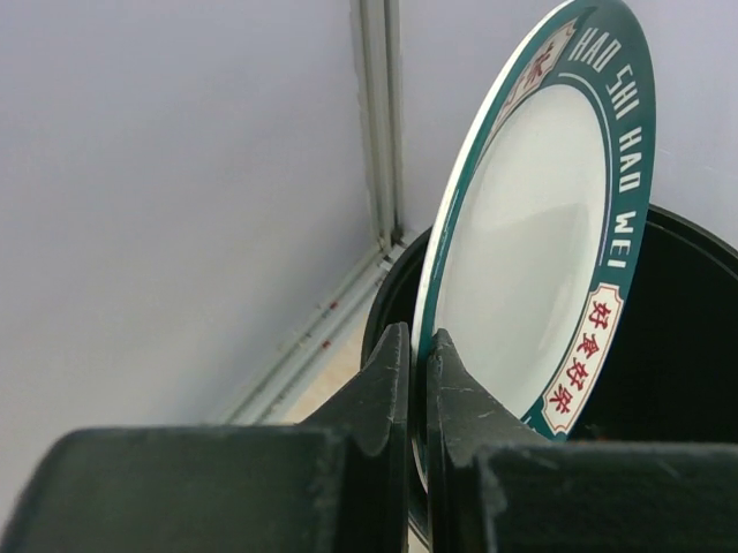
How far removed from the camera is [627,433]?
36.8 cm

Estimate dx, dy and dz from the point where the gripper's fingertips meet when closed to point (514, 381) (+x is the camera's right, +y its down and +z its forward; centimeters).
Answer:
(5.4, 3.0, 7.9)

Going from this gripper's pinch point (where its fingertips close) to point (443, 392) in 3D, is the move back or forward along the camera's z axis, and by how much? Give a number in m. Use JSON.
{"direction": "back", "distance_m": 0.055}

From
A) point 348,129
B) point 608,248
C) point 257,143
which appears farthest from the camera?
point 348,129

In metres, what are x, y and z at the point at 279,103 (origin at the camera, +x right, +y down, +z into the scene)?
(-0.071, -0.141, 0.412)

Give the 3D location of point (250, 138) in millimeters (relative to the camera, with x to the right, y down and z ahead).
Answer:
(-93, -110, 406)

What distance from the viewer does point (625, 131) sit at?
219 millimetres

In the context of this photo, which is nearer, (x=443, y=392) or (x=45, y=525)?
(x=45, y=525)

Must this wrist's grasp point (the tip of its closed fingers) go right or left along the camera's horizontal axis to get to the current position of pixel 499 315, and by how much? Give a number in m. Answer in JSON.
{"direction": "right", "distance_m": 0.039}

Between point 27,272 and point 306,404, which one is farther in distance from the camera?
point 306,404

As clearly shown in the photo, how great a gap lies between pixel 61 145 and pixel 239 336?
0.924ft

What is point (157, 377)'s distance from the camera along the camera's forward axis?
46.2 centimetres

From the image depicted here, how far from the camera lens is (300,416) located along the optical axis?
519mm

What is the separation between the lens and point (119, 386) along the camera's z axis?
1.410 feet

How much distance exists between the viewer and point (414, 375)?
10.4 centimetres

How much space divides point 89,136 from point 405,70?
0.961ft

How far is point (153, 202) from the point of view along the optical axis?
1.191 ft

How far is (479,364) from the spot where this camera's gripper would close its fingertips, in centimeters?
5.8

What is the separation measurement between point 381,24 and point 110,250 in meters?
0.29

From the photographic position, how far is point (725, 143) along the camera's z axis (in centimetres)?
33.7

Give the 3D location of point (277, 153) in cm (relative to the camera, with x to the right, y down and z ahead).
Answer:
(-7.8, -10.7, 44.2)

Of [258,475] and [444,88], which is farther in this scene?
[444,88]

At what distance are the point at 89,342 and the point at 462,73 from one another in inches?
14.81

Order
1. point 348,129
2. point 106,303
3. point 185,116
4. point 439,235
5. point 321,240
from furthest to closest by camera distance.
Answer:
point 321,240, point 348,129, point 106,303, point 185,116, point 439,235

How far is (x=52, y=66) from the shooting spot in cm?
27.0

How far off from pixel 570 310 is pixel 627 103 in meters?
0.10

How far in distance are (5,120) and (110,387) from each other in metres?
0.23
